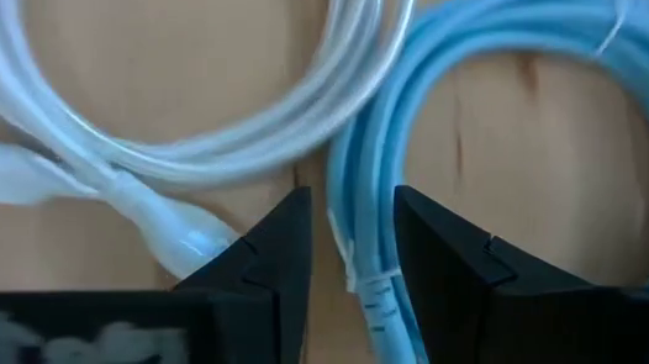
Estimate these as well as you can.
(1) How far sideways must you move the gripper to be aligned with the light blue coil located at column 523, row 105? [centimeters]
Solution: 6.1 cm to the right.
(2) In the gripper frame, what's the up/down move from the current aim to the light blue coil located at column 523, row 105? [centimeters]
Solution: 1.8 cm up.
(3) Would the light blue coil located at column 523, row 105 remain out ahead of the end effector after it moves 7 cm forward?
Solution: No.
